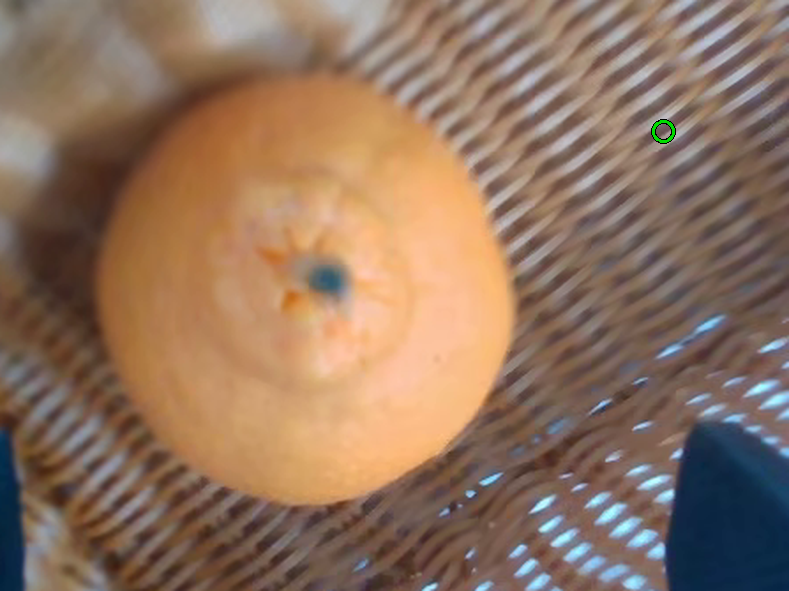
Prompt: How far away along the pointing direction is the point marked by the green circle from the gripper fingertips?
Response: 14.2 centimeters

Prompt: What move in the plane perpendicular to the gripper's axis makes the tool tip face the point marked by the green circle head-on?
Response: right 7.9 centimeters, up 0.1 centimeters

